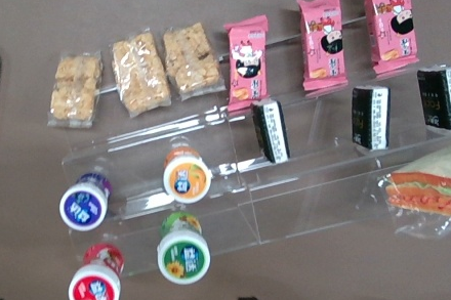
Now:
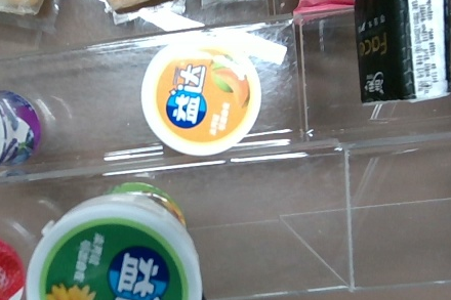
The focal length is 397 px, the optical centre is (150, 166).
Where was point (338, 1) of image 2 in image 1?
[247, 102]
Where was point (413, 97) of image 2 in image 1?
[274, 162]
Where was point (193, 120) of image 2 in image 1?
[185, 190]
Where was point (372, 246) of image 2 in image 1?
[289, 213]
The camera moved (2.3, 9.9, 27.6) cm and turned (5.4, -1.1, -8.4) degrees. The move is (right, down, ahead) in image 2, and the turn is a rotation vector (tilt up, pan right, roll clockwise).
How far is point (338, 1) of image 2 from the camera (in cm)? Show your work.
Same point in image 1: (247, 102)
Lens distortion: small
Corrected for the turn = (247, 102) rotated by (-5.4, 1.1, 8.4) degrees = (260, 155)
Disparity in y = 155 − 1 = 154 px
Pixels from centre = 155 − 166 = -11 px
Depth = (focal length × move down − pixels from centre × move ahead) / disparity = (397 × 9.9 − (-11) × 27.6) / 154 = (3930.3 − (-303.6)) / 154 = 4233.9 / 154 = 27.5 cm
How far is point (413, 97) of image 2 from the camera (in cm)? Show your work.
Same point in image 1: (274, 162)
Lens distortion: small
Corrected for the turn = (274, 162) rotated by (-5.4, 1.1, 8.4) degrees = (280, 218)
Disparity in x = 280 − 413 = -133 px
Pixels from centre = 280 − 150 = 130 px
Depth = (focal length × move right − pixels from centre × move ahead) / disparity = (397 × 2.3 − 130 × 27.6) / (-133) = (913.1 − 3588) / (-133) = -2674.9 / (-133) = 20.1 cm
